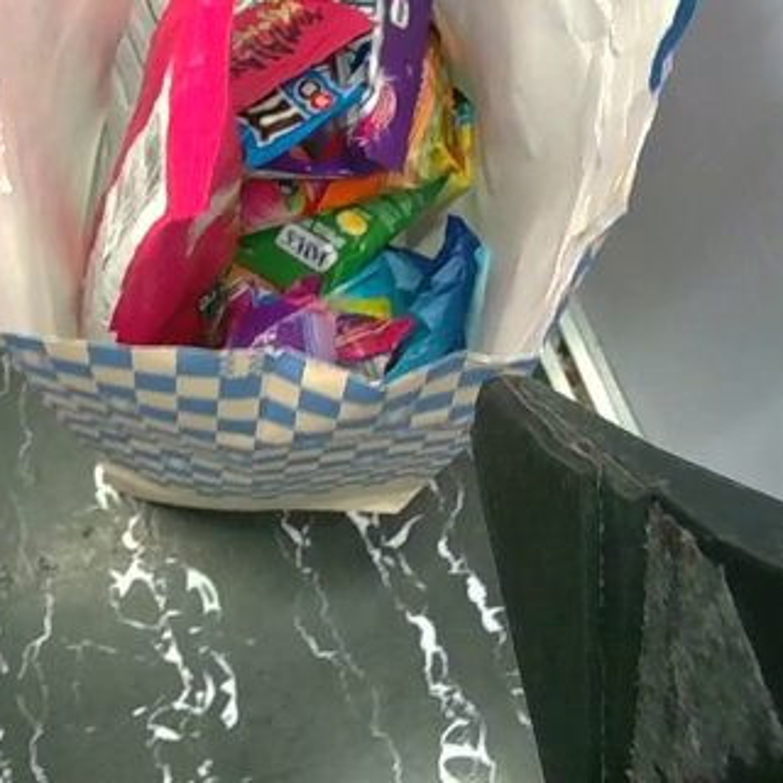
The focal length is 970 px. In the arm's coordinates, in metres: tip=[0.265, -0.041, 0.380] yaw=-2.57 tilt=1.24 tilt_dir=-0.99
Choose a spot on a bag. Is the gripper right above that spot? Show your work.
Bag: at (253, 422)
Going straight down, the gripper lands at: (244, 569)
Gap right in the image: about 0.007 m
Gap up in the image: about 0.024 m
Image right, in the arm's axes = (cos(yaw), sin(yaw)) = (cos(-2.57), sin(-2.57)) = (-0.841, -0.541)
Image up, in the arm's axes = (-sin(yaw), cos(yaw)) = (0.541, -0.841)
Move = gap right * image right + gap up * image up = 0.007 * (-0.841, -0.541) + 0.024 * (0.541, -0.841) = (0.007, -0.024) m
New position = tip + move = (0.265, -0.041) + (0.007, -0.024) = (0.272, -0.065) m
Distance to move = sqrt(0.007^2 + (-0.024)^2) = 0.025 m
Lined up (within 0.02 m)? 0.025 >= 0.02, so no
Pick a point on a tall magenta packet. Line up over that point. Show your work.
Tall magenta packet: at (179, 130)
Going straight down, the gripper lands at: (244, 569)
Gap right in the image: about -0.014 m
Gap up in the image: about 0.110 m
Image right, in the arm's axes = (cos(yaw), sin(yaw)) = (cos(-2.57), sin(-2.57)) = (-0.841, -0.541)
Image up, in the arm's axes = (-sin(yaw), cos(yaw)) = (0.541, -0.841)
Move = gap right * image right + gap up * image up = -0.014 * (-0.841, -0.541) + 0.110 * (0.541, -0.841) = (0.071, -0.085) m
New position = tip + move = (0.265, -0.041) + (0.071, -0.085) = (0.336, -0.126) m
Distance to move = sqrt(0.071^2 + (-0.085)^2) = 0.111 m
Lined up to begin with (within 0.02 m)? 0.111 >= 0.02, so no
